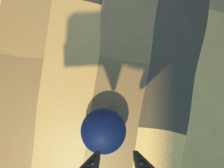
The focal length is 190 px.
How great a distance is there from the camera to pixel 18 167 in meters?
0.205

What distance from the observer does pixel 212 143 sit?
0.695ft

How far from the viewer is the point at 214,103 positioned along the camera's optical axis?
8.23 inches

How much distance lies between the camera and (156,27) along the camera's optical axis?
20.2cm

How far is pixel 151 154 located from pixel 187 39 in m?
0.127

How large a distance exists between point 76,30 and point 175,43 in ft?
0.339

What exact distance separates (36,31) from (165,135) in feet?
0.567

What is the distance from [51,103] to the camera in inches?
7.96

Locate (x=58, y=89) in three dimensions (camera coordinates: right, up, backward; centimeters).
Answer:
(-5.5, -0.6, -20.1)

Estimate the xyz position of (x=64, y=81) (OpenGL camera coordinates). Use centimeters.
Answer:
(-4.9, 0.2, -20.1)

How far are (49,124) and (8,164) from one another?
2.37 inches

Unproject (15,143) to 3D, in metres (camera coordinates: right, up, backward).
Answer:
(-0.100, -0.062, -0.203)

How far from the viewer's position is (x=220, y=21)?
20.4cm

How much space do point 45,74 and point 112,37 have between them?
7.8 cm

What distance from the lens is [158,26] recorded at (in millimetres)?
202

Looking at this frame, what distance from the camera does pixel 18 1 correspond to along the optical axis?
195mm

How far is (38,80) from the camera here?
200 mm
